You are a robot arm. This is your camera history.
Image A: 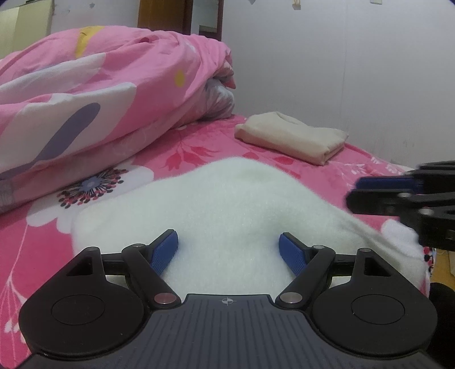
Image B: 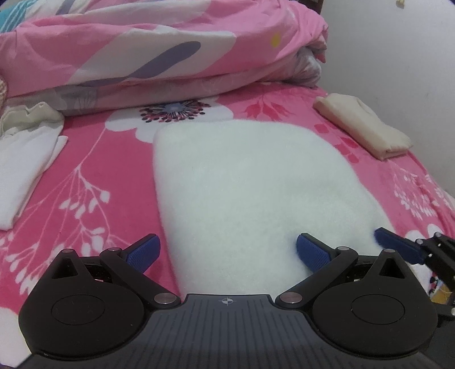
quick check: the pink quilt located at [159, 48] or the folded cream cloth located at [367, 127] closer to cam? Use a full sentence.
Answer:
Out of the pink quilt located at [159, 48] and the folded cream cloth located at [367, 127], closest to the camera is the pink quilt.
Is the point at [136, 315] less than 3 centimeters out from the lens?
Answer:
no
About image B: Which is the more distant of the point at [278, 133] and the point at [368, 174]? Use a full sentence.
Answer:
Between the point at [278, 133] and the point at [368, 174], the object deeper in the scene is the point at [368, 174].
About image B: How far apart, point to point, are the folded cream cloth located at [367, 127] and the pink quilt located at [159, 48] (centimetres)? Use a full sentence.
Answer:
The vector from the folded cream cloth located at [367, 127] to the pink quilt located at [159, 48] has a length of 46.6 centimeters.
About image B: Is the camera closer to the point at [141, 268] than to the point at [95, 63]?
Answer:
yes
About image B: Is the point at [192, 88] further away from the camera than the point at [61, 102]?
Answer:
yes
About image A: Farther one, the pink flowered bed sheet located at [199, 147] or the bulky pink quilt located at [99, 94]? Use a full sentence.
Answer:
When the pink flowered bed sheet located at [199, 147] and the bulky pink quilt located at [99, 94] are compared by camera distance, the farther is the pink flowered bed sheet.
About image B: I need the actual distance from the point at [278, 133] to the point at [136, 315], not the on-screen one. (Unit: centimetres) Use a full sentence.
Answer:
In the real scene, the point at [278, 133] and the point at [136, 315] are separated by 23.9 centimeters, point to point.
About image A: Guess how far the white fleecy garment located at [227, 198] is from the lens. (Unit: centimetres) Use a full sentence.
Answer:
The z-distance from the camera to the white fleecy garment located at [227, 198] is 17.5 centimeters.
